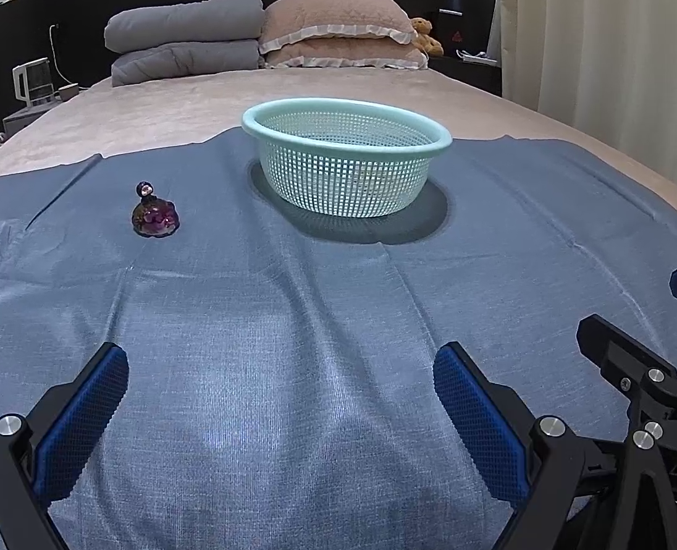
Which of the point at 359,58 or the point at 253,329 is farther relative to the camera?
the point at 359,58

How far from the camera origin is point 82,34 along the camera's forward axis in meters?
1.248

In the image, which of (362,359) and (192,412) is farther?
(362,359)

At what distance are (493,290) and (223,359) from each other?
0.199 m

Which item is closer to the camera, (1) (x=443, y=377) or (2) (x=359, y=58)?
(1) (x=443, y=377)

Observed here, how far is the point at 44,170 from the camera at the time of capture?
17.07 inches

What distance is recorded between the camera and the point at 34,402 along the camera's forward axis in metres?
0.161

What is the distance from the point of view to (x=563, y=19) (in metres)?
1.094

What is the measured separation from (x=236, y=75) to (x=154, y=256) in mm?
1051

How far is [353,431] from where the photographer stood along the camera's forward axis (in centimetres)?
18.2

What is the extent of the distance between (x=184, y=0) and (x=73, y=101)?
0.823 m

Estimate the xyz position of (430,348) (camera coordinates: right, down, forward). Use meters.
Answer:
(0.057, 0.045, 0.226)

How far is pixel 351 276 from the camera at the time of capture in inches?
10.85

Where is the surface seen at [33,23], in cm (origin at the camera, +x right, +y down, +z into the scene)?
(-148.3, -124.3, 111.6)

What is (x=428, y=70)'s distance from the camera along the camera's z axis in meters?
1.345

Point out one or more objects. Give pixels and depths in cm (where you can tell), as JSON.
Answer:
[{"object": "small purple ornament", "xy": [154, 215], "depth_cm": 30.6}, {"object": "blue cloth", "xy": [280, 330], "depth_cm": 22.7}, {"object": "bed", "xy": [169, 114], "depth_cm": 66.1}, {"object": "folded grey duvet", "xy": [184, 33], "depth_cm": 110.5}, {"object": "mint-green mesh basket", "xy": [344, 161]}]

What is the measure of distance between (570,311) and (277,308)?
0.222 meters

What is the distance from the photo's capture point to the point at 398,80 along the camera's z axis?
41.44 inches
